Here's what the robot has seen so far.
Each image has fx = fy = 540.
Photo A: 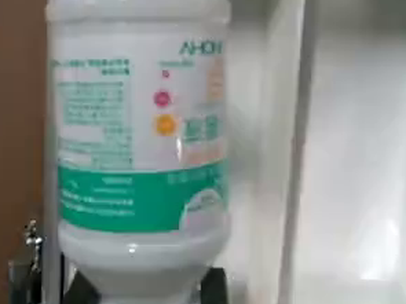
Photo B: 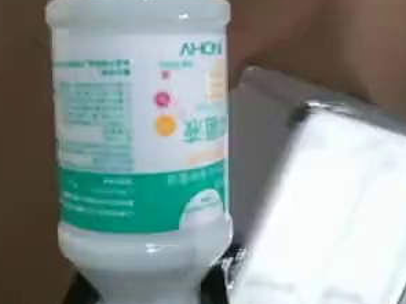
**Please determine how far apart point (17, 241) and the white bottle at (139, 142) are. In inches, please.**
13.3 inches

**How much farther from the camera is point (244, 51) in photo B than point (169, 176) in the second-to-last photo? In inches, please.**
12.1 inches

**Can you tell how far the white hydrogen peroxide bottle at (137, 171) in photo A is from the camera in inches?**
4.7 inches

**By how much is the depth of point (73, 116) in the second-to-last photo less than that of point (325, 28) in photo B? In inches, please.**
12.7 inches

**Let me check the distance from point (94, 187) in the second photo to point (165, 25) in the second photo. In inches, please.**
1.6 inches

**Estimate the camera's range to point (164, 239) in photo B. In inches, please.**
4.9 inches

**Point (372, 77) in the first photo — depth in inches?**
8.3 inches

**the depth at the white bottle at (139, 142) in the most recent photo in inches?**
4.7 inches

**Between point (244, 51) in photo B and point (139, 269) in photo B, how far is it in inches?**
12.9 inches

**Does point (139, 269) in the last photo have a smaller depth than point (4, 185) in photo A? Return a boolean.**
True

